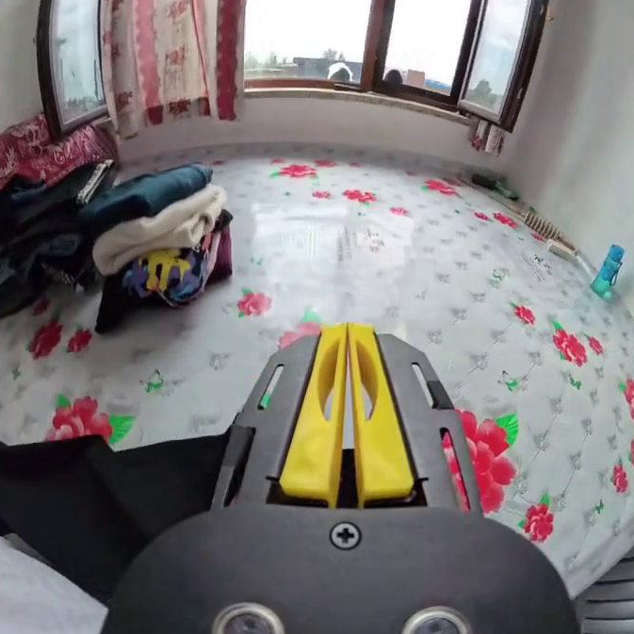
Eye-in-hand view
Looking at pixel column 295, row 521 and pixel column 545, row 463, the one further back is pixel column 545, row 463.
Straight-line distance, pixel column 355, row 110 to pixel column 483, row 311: 138.0 centimetres.
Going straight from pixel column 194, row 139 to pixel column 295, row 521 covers 196.7 centimetres.
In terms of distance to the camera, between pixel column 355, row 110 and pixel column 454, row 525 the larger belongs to pixel column 355, row 110.
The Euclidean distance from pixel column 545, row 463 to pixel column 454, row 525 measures 62.0 centimetres.
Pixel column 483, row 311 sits 66.1 centimetres from the camera.
